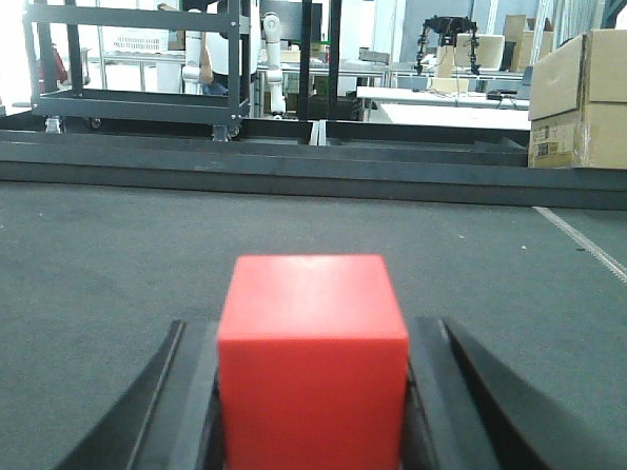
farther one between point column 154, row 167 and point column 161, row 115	point column 161, row 115
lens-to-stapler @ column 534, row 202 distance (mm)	stapler not found
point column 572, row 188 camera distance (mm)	1005
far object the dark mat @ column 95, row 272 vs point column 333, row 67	point column 333, row 67
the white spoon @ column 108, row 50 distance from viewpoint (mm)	not in the image
